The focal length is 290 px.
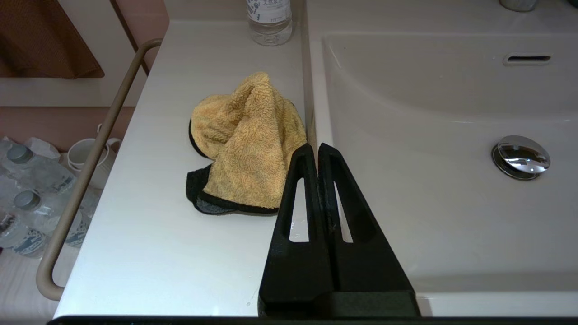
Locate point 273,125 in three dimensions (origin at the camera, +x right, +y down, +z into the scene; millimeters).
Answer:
(-15, -38, 266)

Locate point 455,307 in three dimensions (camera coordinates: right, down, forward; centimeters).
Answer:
(11.2, 9.5, 19.8)

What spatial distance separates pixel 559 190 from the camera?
38.0 centimetres

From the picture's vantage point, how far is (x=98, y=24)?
20.45 inches

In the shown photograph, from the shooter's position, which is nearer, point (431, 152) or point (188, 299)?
point (188, 299)

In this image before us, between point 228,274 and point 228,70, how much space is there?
0.985 feet

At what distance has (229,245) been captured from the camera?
0.280 metres

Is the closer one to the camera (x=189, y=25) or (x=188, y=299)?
(x=188, y=299)

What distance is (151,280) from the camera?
25.9cm

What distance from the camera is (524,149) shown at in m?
0.408

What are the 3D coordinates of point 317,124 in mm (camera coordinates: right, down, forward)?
(28, -44, 299)

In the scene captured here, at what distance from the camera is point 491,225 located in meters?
0.347

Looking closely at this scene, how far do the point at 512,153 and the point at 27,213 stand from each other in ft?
2.846

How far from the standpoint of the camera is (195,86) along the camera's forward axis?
415 millimetres

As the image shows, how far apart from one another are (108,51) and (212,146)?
419 millimetres

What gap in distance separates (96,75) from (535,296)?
0.769 meters

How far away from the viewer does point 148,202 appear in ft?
1.005

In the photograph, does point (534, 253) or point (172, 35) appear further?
point (172, 35)

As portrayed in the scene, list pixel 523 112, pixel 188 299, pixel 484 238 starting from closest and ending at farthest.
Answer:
pixel 188 299, pixel 484 238, pixel 523 112

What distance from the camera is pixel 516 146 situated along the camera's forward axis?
1.352ft

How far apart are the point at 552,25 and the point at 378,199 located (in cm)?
34.7

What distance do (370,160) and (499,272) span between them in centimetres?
18.3

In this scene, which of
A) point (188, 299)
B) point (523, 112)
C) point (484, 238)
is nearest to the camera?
point (188, 299)
